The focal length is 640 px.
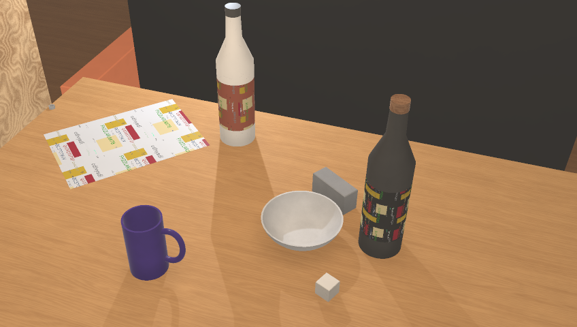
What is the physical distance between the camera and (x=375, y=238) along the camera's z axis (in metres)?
1.080

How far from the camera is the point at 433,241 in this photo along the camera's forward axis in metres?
1.142

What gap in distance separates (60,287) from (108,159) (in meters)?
0.345

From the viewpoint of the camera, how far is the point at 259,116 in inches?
57.03

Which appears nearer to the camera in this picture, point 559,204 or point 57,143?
point 559,204

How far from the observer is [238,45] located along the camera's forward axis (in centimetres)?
123.4

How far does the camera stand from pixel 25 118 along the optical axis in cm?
159.1

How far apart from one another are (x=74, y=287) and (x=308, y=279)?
384 mm

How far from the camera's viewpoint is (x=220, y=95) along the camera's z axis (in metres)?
1.294

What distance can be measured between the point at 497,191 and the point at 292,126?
18.00 inches

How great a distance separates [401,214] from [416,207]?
17.2cm

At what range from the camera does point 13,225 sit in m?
1.156

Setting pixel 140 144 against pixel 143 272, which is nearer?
pixel 143 272

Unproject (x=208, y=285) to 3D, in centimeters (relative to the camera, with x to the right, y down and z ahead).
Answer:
(-13.2, 20.0, 105.2)

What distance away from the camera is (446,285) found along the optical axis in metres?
1.061

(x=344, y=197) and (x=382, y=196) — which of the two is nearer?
(x=382, y=196)

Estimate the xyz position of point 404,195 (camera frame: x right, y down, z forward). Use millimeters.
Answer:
(187, 52, 1027)
